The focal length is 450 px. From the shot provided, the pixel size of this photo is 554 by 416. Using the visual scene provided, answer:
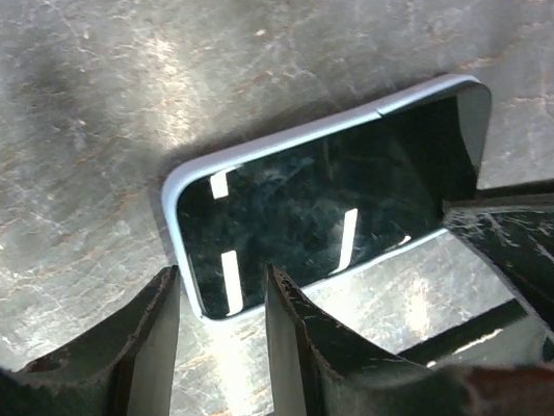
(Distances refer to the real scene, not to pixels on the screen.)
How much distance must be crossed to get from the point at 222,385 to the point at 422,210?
13.0 centimetres

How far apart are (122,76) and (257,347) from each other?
0.145 meters

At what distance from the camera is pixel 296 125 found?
0.184 meters

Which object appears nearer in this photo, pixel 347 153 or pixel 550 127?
pixel 347 153

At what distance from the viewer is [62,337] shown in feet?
0.559

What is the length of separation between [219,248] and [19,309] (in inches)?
3.12

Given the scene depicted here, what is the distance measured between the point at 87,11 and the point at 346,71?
0.330 feet

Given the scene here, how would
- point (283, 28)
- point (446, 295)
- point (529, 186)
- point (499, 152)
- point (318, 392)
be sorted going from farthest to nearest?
point (446, 295), point (499, 152), point (529, 186), point (283, 28), point (318, 392)

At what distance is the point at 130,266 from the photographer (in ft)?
0.567

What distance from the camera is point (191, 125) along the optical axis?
0.163 meters

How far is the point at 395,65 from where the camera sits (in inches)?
7.73

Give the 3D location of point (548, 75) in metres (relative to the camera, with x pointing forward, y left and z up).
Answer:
(0.245, -0.137, 0.067)

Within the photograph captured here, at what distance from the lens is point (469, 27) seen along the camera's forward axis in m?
0.208

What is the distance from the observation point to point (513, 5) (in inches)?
8.46

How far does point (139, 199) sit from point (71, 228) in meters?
0.027

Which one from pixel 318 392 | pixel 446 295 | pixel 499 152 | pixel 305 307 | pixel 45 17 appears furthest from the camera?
pixel 446 295

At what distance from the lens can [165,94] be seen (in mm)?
154

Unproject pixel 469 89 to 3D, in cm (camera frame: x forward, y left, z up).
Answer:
(20.2, -8.1, 5.0)

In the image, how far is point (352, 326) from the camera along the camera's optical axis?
25.2 centimetres

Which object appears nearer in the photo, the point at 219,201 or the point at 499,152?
the point at 219,201

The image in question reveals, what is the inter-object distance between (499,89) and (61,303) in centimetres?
22.3

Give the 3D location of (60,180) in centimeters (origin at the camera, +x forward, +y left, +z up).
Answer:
(14.7, 7.4, 1.0)

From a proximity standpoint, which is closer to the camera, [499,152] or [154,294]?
[154,294]
